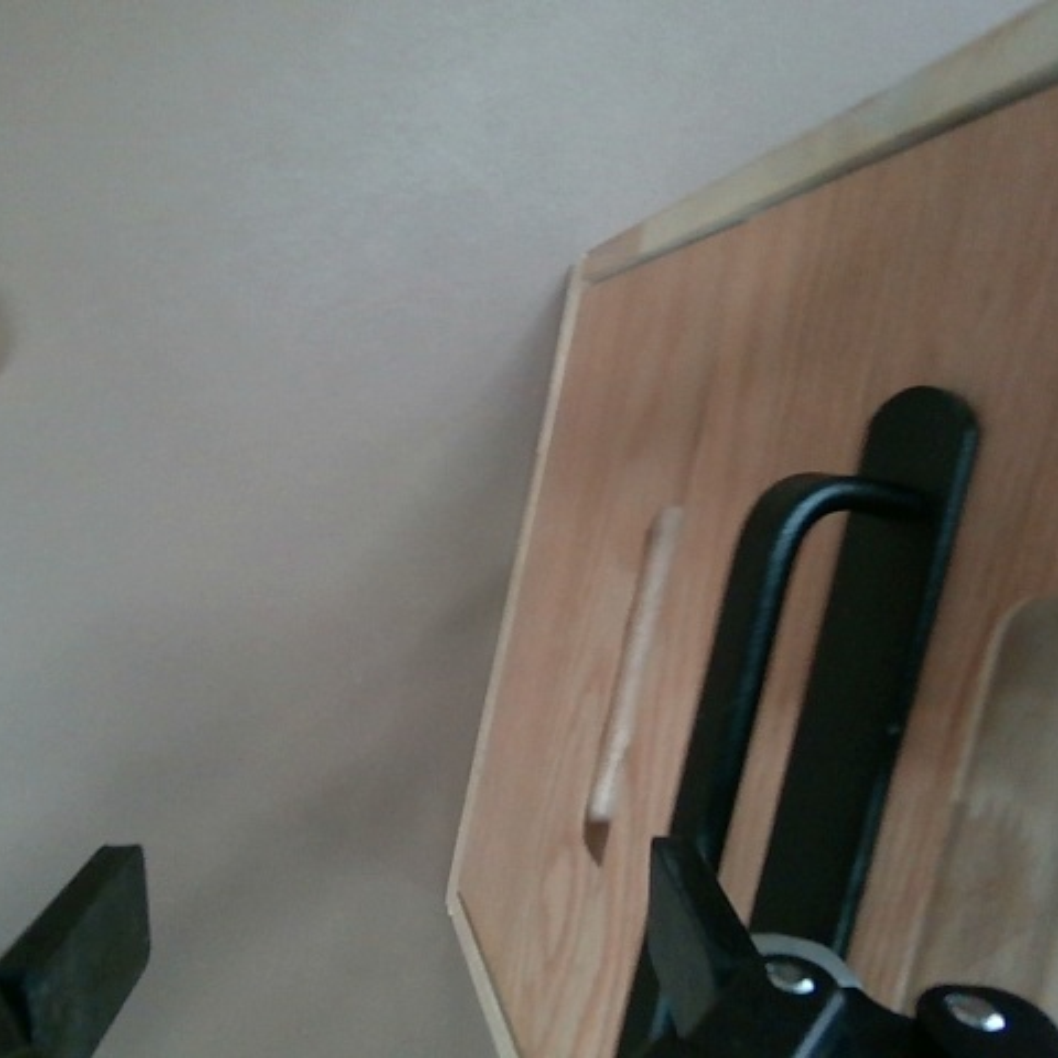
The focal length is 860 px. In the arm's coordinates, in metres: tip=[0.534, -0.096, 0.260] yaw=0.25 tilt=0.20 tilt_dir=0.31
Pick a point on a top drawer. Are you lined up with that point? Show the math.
Top drawer: at (781, 574)
Where the gripper would land: (322, 573)
Error right in the image ≈ 0.074 m
Error up in the image ≈ 0.045 m
Image right, in the arm's axes = (cos(yaw), sin(yaw)) = (cos(0.25), sin(0.25)) = (0.969, 0.247)
Image up, in the arm's axes = (-sin(yaw), cos(yaw)) = (-0.247, 0.969)
Move = error right * image right + error up * image up = 0.074 * (0.969, 0.247) + 0.045 * (-0.247, 0.969) = (0.061, 0.062) m
Target = tip + move = (0.534, -0.096) + (0.061, 0.062) = (0.595, -0.034) m
Length of the move = sqrt(0.061^2 + 0.062^2) = 0.087 m
Lined up (within 0.02 m)? 0.087 >= 0.02, so no
